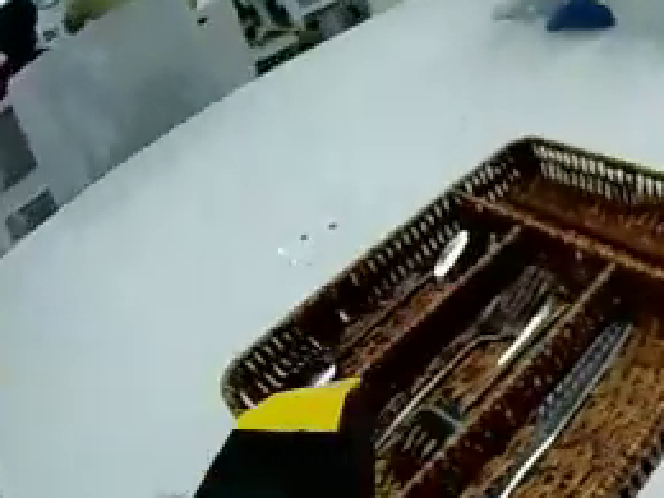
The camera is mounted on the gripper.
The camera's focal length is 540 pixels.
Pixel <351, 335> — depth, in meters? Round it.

Maybe 0.41 m.

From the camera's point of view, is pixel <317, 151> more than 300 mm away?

yes

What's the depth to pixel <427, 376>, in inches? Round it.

Estimated at 14 in.

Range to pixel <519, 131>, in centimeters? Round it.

53 cm.

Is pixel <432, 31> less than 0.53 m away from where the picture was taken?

no

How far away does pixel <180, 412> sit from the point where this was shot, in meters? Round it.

Depth: 0.44 m.

